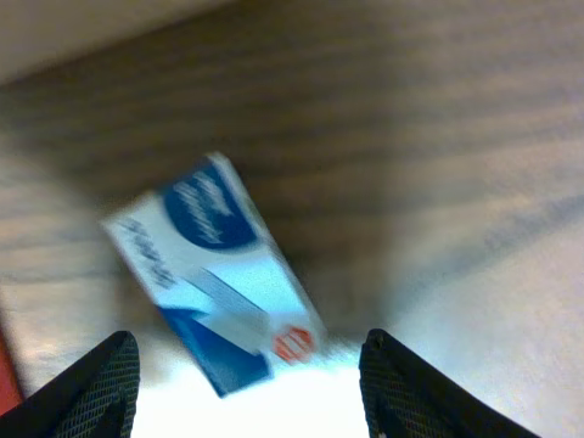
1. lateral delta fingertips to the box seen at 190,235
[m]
About 0.012 m left.
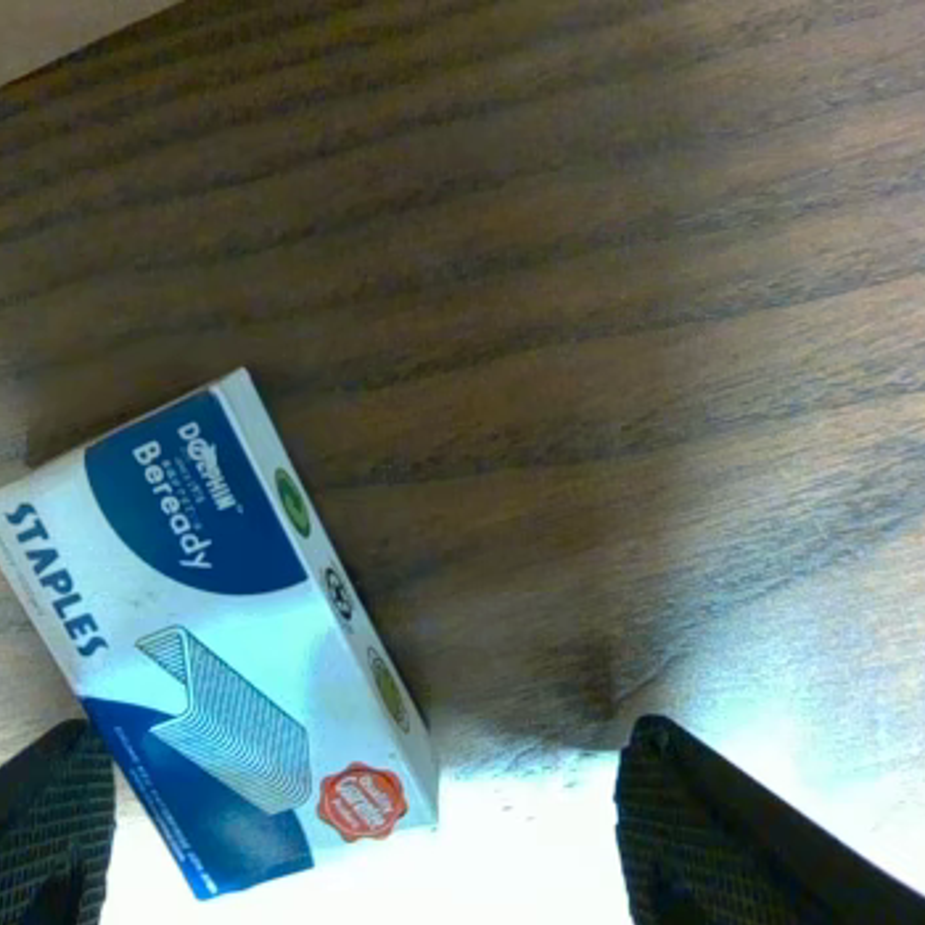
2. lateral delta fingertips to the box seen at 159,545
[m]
About 0.019 m left.
